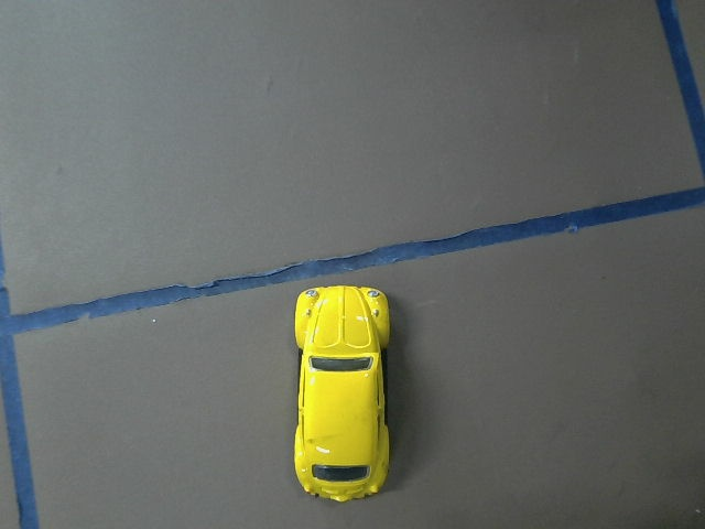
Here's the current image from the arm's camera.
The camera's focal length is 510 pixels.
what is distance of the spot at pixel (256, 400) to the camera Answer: Approx. 10.7 inches.
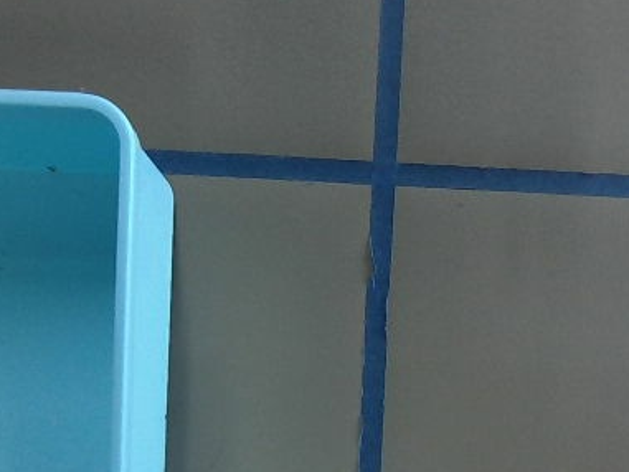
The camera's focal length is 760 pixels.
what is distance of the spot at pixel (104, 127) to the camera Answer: Approx. 9.9 inches.
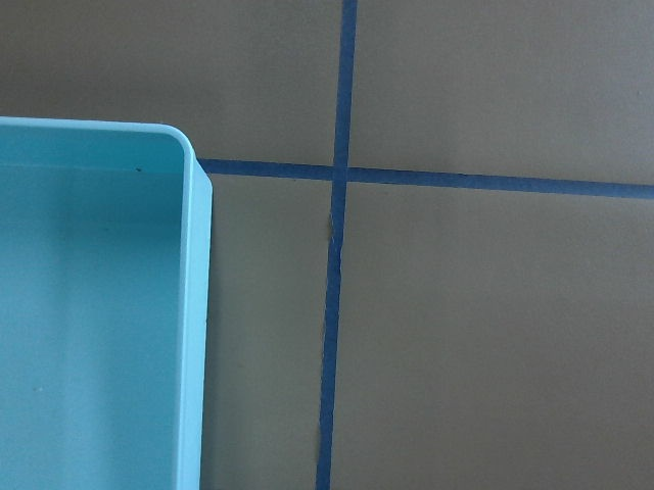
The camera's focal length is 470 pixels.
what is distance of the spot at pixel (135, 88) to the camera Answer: Approx. 13.0 inches.
